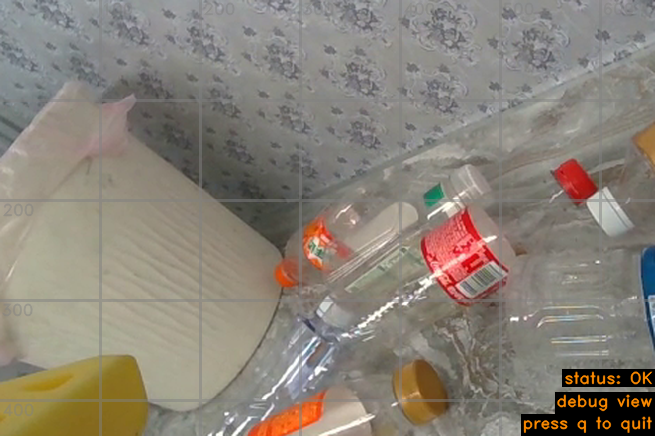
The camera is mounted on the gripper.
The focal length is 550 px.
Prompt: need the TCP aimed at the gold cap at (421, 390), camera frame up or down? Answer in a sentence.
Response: Per the wrist feed, pointing the jaws at the gold cap at (421, 390) needs a move down.

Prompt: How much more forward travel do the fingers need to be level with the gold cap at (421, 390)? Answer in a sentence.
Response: The axial distance from the jaws to the gold cap at (421, 390) is 192 millimeters.

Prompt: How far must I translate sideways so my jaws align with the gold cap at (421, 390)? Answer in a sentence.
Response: The off-center distance of the gold cap at (421, 390) from the gripper centerline is 10 millimeters to the right.

